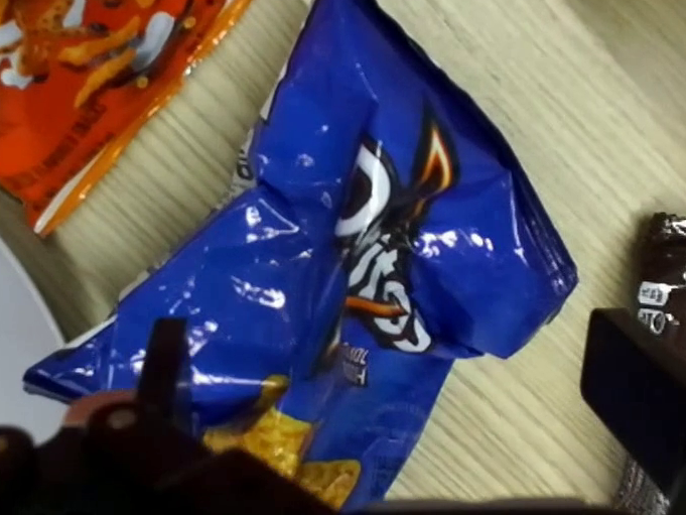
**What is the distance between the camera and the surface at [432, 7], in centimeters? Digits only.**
21.8

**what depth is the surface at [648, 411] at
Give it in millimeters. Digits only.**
143

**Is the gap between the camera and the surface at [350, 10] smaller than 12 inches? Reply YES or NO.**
YES.

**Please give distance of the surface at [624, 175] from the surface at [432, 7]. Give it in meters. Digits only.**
0.079

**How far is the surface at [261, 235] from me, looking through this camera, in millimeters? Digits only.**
181

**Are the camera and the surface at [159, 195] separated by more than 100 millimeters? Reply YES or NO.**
YES.

